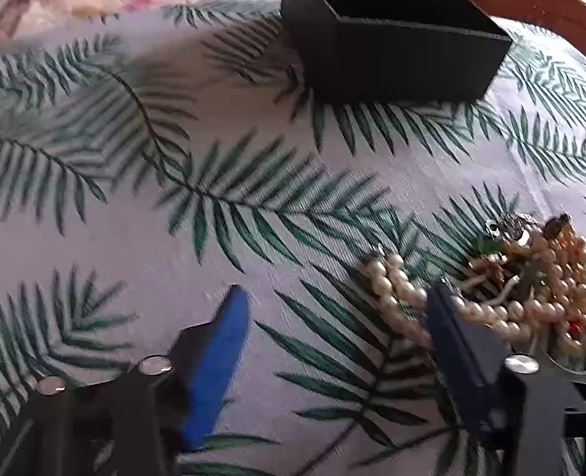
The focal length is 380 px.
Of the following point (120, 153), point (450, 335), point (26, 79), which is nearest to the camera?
point (450, 335)

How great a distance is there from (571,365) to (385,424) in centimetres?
9.8

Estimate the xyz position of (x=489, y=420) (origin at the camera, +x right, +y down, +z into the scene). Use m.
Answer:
(0.038, 0.039, 0.063)

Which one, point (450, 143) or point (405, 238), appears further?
point (450, 143)

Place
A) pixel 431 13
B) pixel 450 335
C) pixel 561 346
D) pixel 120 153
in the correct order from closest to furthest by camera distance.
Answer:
1. pixel 450 335
2. pixel 561 346
3. pixel 120 153
4. pixel 431 13

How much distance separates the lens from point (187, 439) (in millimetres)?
66

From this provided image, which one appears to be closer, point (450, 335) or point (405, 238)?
point (450, 335)

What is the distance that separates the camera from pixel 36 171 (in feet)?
0.539

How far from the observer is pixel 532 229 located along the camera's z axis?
6.65 inches

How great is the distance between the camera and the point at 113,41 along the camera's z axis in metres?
0.234

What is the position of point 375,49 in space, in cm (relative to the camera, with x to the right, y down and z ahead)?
(4.3, -10.1, 18.0)

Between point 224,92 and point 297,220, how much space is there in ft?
0.323

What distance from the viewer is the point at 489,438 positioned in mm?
61

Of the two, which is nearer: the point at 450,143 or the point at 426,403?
the point at 426,403

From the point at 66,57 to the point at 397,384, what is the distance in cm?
29.3

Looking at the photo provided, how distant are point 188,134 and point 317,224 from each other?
8.4cm

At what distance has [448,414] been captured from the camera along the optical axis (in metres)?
0.125

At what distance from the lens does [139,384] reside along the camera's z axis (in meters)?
0.074

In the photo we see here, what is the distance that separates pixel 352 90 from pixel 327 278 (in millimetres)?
116

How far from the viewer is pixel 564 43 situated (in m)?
0.357

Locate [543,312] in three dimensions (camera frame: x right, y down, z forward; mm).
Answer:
(105, 35, 132)

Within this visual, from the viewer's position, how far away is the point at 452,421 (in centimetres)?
12.3
